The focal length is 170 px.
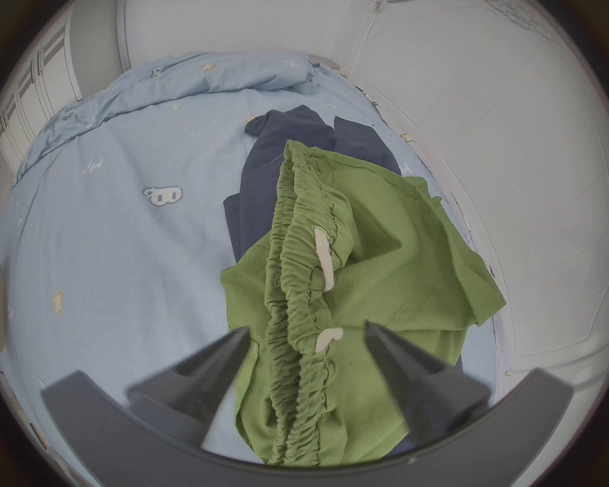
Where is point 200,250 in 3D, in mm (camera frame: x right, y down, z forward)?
(-107, 8, 152)

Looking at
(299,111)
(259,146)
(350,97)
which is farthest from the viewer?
(350,97)

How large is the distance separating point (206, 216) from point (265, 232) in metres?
0.072

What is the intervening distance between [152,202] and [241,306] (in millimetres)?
178

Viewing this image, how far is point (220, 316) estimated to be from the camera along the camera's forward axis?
134 millimetres

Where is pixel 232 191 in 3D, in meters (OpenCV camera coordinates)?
(-0.088, -0.064, 0.188)

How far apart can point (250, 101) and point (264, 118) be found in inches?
5.73

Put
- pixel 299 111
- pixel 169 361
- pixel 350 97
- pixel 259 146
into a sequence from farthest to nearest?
pixel 350 97, pixel 299 111, pixel 259 146, pixel 169 361

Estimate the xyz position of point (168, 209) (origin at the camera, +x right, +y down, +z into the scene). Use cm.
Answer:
(-16.0, -4.0, 15.9)

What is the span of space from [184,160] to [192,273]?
0.169 metres

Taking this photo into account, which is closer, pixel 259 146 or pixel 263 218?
pixel 263 218

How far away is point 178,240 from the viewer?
0.492ft

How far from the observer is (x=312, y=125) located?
0.727ft

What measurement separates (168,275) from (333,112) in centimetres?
45.1

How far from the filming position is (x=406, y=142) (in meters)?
0.367

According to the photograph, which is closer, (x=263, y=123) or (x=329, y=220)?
(x=329, y=220)

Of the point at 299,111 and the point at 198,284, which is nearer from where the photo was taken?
the point at 198,284

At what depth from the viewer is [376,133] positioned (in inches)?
12.63

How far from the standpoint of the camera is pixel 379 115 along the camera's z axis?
40.9 cm

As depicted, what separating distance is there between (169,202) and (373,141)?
37.2 cm

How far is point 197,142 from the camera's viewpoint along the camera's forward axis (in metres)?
0.208

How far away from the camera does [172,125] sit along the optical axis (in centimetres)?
21.6

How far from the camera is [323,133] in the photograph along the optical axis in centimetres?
23.0
